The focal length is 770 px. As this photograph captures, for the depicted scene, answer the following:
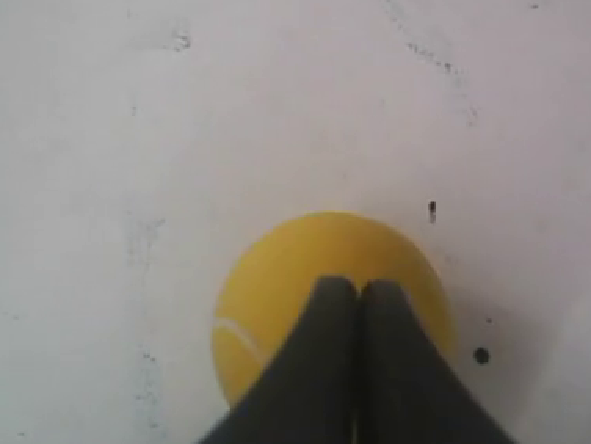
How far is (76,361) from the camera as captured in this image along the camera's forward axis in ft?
0.823

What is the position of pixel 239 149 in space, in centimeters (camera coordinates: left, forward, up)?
(1.7, 24.0, 2.2)

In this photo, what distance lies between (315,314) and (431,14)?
0.481ft

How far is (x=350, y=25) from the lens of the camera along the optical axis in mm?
231

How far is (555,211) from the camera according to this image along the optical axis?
0.708 feet

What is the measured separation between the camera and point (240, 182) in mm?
239

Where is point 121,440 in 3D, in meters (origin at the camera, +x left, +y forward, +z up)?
(0.051, 0.247, -0.064)

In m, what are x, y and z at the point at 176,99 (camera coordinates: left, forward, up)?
(0.038, 0.245, 0.039)

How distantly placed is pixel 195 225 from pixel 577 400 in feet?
0.399

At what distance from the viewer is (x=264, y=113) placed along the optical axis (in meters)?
0.238

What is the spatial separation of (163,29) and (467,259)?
0.392ft

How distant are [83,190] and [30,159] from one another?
21mm

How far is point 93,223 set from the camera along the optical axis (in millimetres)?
251

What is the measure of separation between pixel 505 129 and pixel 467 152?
0.042 ft

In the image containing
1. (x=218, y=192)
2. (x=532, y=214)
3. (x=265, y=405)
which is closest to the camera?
(x=265, y=405)

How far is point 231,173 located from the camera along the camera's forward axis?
24.0 centimetres

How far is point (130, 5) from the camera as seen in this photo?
249 millimetres

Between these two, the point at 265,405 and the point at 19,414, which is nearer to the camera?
the point at 265,405

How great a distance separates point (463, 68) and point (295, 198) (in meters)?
0.064

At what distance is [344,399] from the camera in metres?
0.089

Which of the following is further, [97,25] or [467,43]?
[97,25]

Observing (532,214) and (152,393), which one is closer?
(532,214)

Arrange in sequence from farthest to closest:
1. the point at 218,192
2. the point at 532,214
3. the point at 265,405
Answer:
the point at 218,192 → the point at 532,214 → the point at 265,405
